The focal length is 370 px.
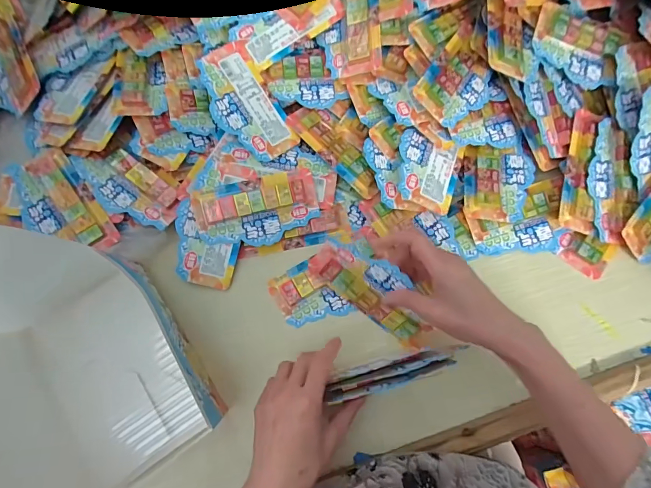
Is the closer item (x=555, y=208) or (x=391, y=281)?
(x=391, y=281)

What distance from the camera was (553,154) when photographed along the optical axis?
0.464 metres

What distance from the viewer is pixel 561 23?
0.447m

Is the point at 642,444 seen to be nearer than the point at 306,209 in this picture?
Yes

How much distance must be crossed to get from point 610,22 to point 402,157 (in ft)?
0.992

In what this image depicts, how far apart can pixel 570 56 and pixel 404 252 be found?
31.7cm

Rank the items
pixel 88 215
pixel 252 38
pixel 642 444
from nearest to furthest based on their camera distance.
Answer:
pixel 642 444, pixel 88 215, pixel 252 38

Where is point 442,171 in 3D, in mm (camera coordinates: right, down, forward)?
(139, -87, 458)

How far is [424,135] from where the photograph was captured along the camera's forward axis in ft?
1.502

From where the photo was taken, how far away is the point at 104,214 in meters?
0.410

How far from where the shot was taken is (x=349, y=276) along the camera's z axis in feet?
1.322

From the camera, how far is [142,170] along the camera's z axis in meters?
0.424

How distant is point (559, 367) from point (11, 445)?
1.626 feet

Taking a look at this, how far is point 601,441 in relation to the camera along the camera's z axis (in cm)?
29.7

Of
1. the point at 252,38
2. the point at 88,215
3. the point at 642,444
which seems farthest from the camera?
the point at 252,38

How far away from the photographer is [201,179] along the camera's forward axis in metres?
0.423

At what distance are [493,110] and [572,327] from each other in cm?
27.0

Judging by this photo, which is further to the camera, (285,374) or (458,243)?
(458,243)

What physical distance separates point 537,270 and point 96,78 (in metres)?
0.585

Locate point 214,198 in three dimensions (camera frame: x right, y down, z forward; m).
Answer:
(-0.131, -0.053, 0.417)

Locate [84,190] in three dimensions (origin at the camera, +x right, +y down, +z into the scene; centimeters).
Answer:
(-28.8, -6.4, 41.3)

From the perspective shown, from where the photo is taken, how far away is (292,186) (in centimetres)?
43.5

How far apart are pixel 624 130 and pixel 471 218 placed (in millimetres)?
200
